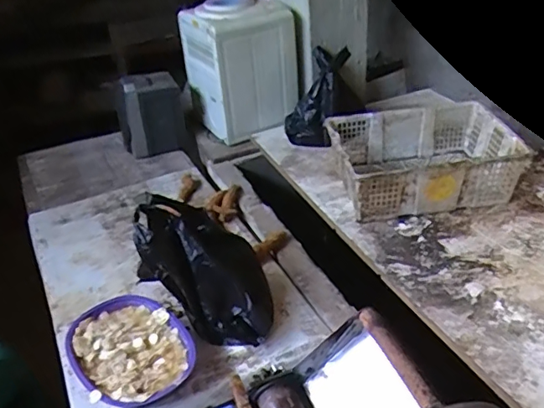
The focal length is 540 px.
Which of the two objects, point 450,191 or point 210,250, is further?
point 450,191

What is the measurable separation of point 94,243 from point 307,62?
922 millimetres

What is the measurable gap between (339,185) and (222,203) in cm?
35.7

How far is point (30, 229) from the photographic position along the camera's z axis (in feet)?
5.213

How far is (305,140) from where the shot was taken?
5.837 ft

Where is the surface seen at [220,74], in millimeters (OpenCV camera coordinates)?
(-163, -414, 1725)

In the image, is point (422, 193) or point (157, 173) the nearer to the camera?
point (422, 193)

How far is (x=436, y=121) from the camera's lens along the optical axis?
1.708 m

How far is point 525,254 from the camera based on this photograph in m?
1.280

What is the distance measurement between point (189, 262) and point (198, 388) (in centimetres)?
25.1

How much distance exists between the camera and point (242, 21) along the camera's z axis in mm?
1761

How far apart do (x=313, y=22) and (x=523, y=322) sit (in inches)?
46.06

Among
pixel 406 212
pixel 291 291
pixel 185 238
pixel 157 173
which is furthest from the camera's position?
pixel 157 173

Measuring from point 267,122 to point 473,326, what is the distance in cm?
103.0

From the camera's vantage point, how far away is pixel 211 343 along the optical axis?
112.2 cm

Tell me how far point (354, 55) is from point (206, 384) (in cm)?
130.6

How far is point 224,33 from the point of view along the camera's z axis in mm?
1731

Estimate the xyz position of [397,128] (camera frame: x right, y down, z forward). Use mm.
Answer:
(383, -229, 1640)

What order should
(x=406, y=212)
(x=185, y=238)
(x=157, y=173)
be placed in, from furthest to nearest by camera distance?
(x=157, y=173), (x=406, y=212), (x=185, y=238)

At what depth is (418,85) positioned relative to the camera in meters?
2.235

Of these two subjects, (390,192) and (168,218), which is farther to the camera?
(390,192)

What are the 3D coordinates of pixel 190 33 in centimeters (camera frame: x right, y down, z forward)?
(-26.8, -56.1, 178.6)

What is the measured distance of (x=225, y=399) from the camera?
1.038 meters
